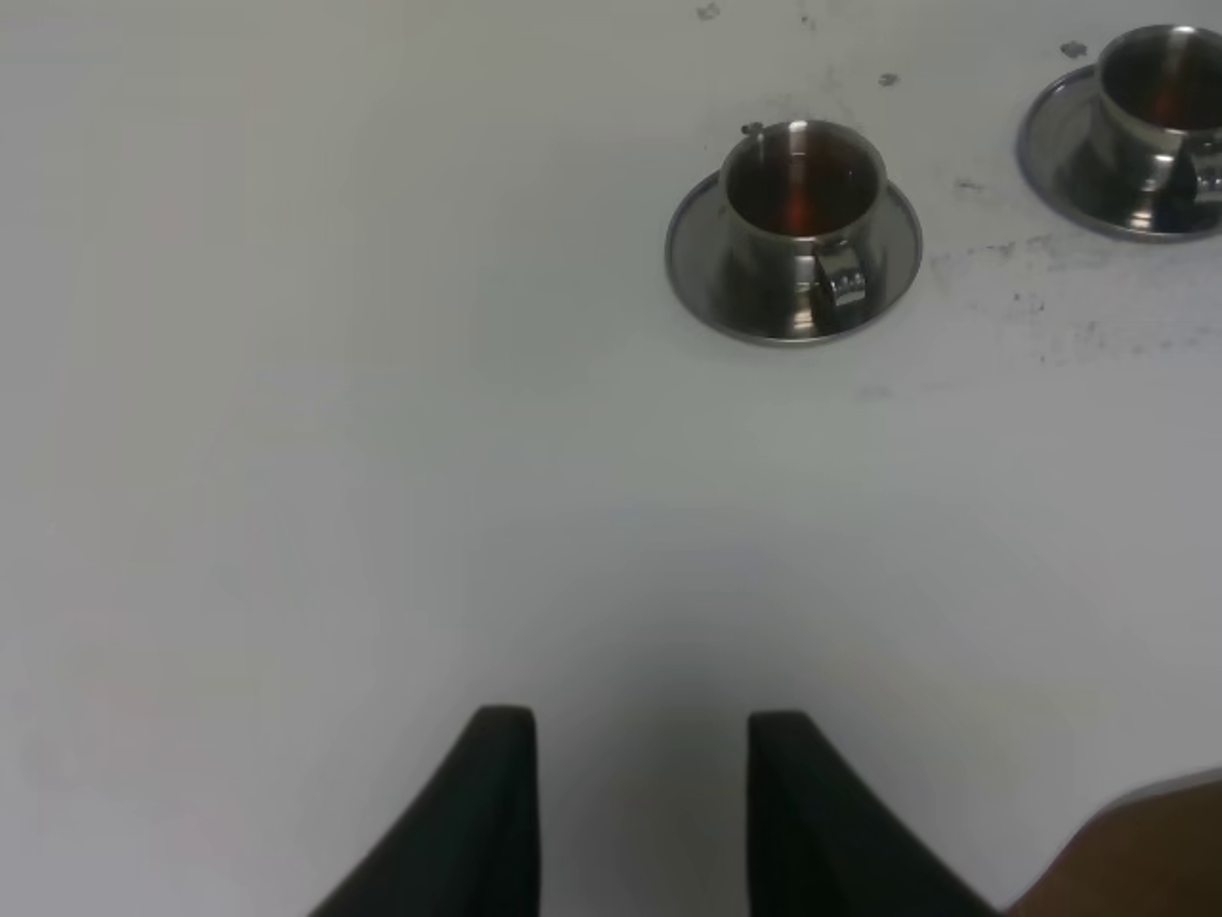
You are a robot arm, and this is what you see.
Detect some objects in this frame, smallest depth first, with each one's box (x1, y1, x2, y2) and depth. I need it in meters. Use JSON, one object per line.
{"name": "brown object", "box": [1008, 781, 1222, 917], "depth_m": 0.327}
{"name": "brown object", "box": [727, 141, 878, 237], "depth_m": 0.435}
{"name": "metal cup", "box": [720, 120, 888, 336], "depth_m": 0.441}
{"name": "metal cup", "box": [1090, 27, 1222, 204], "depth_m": 0.445}
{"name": "metal saucer", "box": [666, 174, 922, 346], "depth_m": 0.454}
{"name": "metal saucer", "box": [1018, 67, 1222, 243], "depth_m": 0.455}

